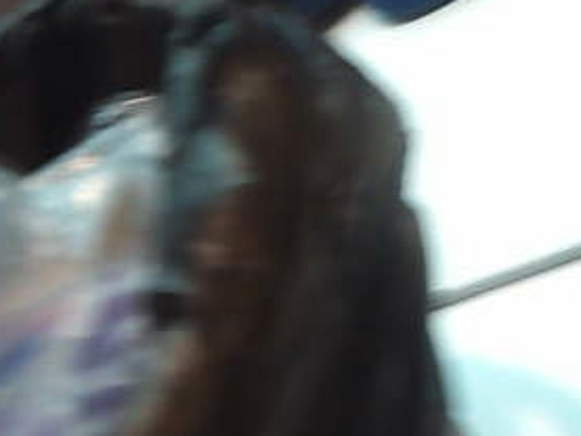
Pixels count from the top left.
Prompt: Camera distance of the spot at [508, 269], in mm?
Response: About 475 mm

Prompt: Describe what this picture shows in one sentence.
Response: A very blurry close-up shows a dark brown and black shape in the middle, a pale, shiny area with purple patches on the left, and a bright white background on the right.

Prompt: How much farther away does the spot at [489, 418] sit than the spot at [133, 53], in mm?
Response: About 166 mm

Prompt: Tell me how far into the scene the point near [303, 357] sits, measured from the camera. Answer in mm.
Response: About 147 mm

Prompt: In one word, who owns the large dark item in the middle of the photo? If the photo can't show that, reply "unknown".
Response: Unknown

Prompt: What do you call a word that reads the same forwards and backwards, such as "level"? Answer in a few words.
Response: A palindrome

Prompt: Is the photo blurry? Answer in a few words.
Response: Yes, it is very blurry.

